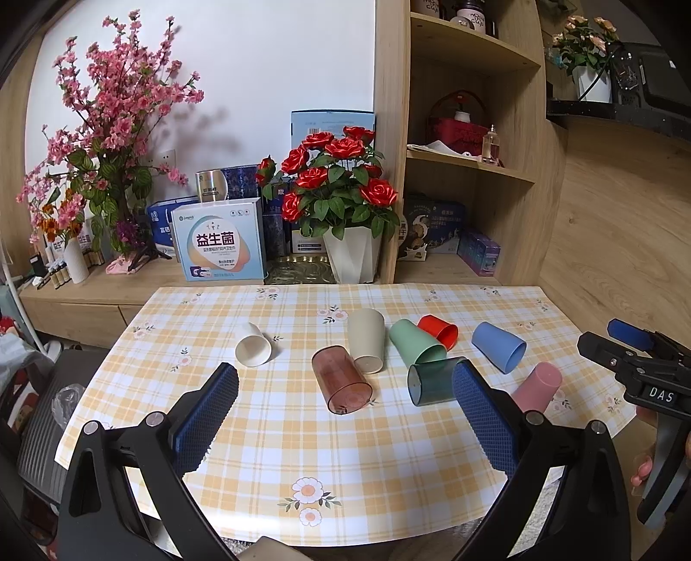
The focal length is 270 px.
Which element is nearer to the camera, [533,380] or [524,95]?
[533,380]

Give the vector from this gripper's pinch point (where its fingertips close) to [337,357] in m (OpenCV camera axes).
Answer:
(-0.008, 0.072, 0.263)

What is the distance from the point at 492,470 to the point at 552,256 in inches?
27.91

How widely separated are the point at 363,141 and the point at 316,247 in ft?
1.47

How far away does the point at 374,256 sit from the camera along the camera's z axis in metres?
0.71

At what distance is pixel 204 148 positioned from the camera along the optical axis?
2.655ft

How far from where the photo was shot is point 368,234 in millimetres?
646

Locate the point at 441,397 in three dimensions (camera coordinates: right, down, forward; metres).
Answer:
(0.150, 0.169, 0.364)

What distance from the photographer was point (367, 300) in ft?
2.14

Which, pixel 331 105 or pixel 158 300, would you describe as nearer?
pixel 158 300

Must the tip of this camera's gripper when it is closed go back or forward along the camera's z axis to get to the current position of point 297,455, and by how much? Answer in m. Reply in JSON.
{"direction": "forward", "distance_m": 0.176}

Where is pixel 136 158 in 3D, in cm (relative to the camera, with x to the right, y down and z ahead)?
(-76.3, -47.5, 66.7)

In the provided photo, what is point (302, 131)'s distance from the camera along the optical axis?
2.448 feet

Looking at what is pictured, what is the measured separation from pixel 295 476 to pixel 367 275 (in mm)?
548

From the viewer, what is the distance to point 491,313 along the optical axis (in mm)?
609

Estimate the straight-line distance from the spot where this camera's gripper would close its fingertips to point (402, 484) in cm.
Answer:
27.1

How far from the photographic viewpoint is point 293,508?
0.24 m

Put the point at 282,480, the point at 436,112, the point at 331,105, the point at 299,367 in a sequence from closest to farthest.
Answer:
the point at 282,480, the point at 299,367, the point at 436,112, the point at 331,105

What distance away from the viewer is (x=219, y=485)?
0.812 feet

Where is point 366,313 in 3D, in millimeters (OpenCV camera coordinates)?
(43, 47, 485)

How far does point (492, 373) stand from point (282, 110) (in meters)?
0.99

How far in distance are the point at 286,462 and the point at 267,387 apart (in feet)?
0.47

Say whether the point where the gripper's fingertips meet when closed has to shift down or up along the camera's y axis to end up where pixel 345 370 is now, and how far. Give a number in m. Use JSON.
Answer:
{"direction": "down", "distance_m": 0.085}

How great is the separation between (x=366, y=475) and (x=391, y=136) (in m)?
0.70

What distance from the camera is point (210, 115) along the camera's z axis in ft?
2.45

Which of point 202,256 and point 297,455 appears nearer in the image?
point 297,455

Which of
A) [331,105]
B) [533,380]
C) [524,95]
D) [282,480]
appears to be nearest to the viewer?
[282,480]
